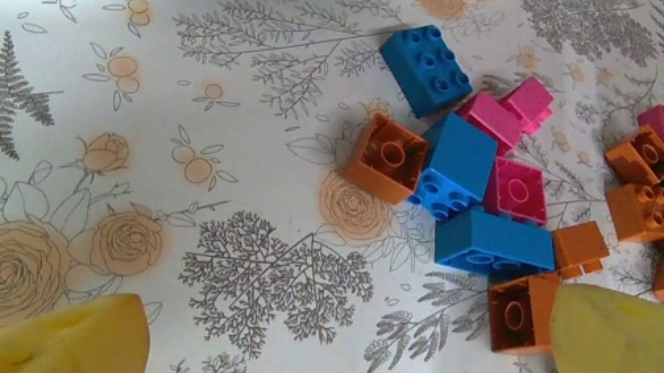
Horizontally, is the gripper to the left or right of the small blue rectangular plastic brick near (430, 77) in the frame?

left

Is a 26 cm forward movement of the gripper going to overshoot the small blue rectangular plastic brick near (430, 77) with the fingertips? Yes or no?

yes

